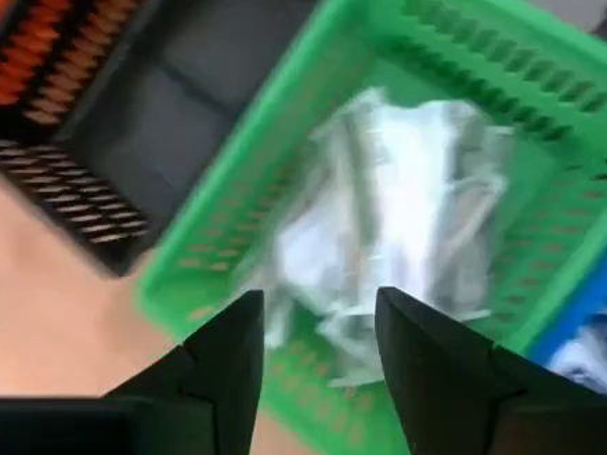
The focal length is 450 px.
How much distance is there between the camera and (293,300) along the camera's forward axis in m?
0.180

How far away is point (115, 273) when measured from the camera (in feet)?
0.514

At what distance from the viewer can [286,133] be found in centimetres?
17.2

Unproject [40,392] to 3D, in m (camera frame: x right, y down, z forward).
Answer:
(-0.132, 0.083, 0.215)

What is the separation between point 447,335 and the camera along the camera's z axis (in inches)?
3.12

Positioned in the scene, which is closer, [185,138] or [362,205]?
[362,205]

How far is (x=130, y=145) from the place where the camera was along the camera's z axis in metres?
0.214

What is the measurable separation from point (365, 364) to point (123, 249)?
101 millimetres

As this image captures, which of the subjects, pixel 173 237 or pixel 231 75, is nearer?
pixel 173 237

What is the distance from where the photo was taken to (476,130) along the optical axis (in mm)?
176

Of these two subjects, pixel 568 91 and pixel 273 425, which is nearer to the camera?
pixel 568 91

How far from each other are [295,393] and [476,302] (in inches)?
2.85

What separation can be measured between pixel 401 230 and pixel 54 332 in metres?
0.176

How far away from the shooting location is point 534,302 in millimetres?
139

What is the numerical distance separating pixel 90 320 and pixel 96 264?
0.231ft

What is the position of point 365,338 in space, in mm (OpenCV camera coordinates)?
(22, 40, 162)

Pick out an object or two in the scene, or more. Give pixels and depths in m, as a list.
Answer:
- green bin [606, 116]: 0.152 m

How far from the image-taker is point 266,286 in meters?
0.178
